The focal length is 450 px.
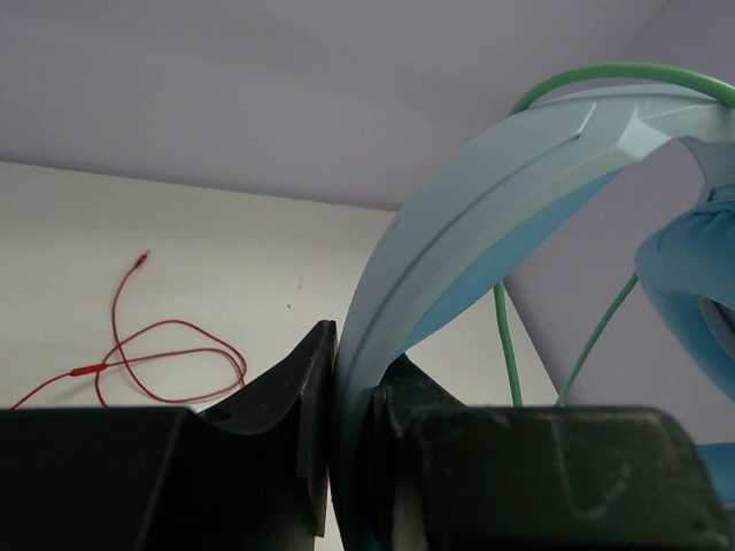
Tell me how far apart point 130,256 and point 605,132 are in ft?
2.074

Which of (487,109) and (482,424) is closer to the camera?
(482,424)

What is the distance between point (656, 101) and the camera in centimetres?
9.5

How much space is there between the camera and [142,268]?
0.599 metres

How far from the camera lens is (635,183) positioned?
0.721m

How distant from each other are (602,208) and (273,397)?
814 millimetres

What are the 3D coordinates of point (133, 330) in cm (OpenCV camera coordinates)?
(-29.0, 5.9, 54.6)

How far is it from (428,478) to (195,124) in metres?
0.704

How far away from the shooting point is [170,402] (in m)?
0.516

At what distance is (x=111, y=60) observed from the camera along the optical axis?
0.542 metres

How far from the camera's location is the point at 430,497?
0.100 ft

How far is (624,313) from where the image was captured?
731 mm

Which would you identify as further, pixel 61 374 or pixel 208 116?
pixel 208 116

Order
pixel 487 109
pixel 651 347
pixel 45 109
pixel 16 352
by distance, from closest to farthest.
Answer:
1. pixel 16 352
2. pixel 45 109
3. pixel 651 347
4. pixel 487 109

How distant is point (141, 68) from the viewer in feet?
1.832

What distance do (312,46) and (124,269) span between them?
1.268 feet

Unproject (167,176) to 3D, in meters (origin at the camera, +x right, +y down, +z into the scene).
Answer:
(-0.320, -0.166, 0.701)

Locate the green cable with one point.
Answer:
[626,71]
